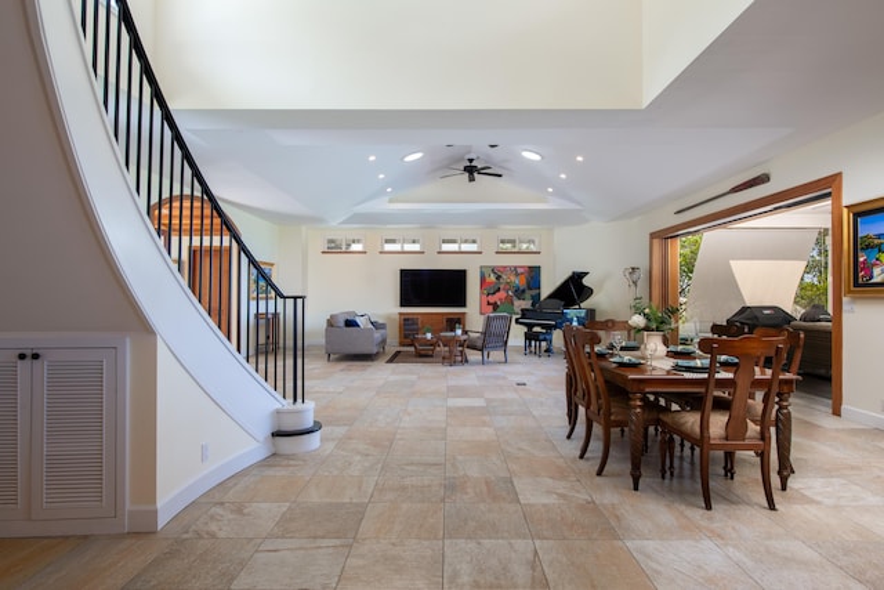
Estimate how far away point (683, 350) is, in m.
3.654
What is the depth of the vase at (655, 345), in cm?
347.9
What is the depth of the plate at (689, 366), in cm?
299.2
